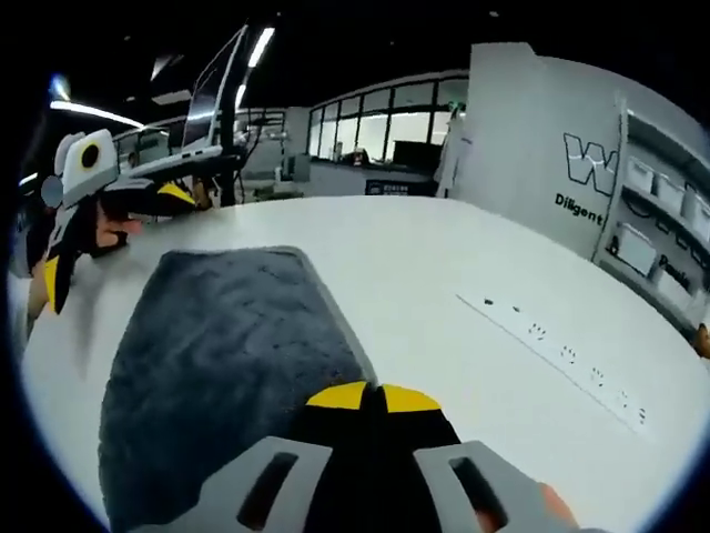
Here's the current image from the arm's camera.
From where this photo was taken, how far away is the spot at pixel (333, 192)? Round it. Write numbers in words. two hundred forty-four centimetres
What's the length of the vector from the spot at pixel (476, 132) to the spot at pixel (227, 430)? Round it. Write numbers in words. two hundred seventy centimetres
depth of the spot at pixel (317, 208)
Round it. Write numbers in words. forty-six centimetres
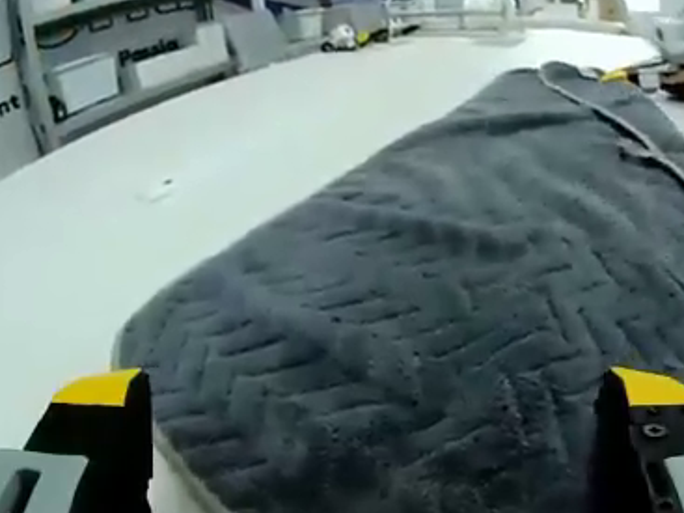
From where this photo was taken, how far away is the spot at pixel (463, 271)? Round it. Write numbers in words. nineteen centimetres
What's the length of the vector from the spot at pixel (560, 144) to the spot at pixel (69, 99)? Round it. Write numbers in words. two hundred twenty-four centimetres
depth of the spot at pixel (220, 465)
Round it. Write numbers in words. twelve centimetres
